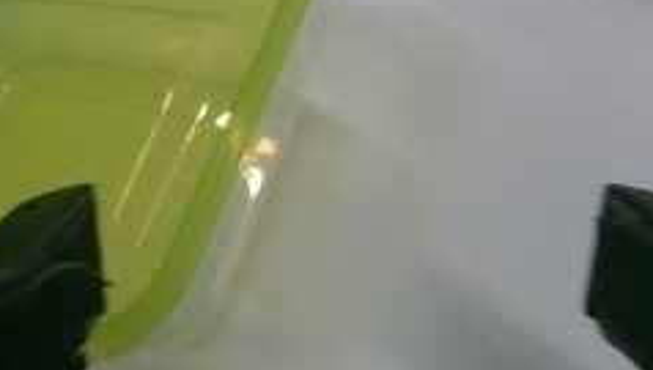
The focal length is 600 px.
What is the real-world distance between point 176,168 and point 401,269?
77 mm

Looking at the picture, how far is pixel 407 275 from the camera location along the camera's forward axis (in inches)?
6.07

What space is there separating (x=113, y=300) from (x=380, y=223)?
79mm

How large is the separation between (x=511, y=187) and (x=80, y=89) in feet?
0.489

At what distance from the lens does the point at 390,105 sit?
0.178 metres

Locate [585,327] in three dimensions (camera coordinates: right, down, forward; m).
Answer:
(0.059, 0.033, 0.140)

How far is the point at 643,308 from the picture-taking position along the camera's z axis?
0.268ft

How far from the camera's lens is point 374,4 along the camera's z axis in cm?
19.8

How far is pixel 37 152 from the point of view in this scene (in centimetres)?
20.0

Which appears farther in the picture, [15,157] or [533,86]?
[15,157]

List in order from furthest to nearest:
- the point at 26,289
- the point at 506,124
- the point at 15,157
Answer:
the point at 15,157 → the point at 506,124 → the point at 26,289

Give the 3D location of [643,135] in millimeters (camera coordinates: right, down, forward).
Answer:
(81, -13, 158)

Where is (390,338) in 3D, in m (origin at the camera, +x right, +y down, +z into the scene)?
(0.016, 0.038, 0.148)

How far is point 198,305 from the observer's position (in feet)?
0.532

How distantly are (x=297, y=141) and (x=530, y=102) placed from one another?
0.067m

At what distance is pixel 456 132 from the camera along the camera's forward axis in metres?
0.170

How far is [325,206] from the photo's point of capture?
16.8 cm

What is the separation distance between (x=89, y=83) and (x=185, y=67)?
0.123ft

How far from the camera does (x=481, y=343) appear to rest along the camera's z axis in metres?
0.143

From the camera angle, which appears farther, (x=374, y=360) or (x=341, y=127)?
(x=341, y=127)

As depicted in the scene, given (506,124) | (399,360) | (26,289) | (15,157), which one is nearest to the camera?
(26,289)

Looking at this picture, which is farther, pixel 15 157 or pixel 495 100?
pixel 15 157

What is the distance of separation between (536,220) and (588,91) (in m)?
0.041
